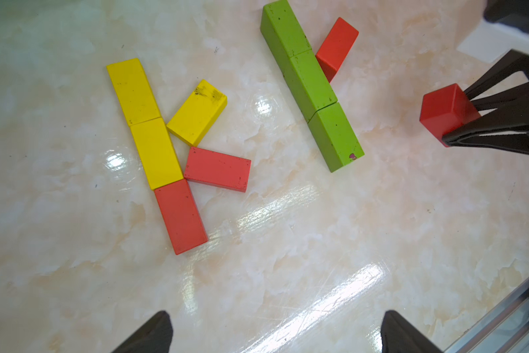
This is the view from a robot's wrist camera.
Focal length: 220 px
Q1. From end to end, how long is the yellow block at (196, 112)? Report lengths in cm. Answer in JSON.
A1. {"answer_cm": 6.0}

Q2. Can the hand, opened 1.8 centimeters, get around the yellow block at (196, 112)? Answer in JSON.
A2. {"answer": false}

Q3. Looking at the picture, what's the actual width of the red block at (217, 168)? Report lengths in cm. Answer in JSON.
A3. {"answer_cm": 3.1}

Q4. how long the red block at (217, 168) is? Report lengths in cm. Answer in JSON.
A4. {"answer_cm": 5.9}

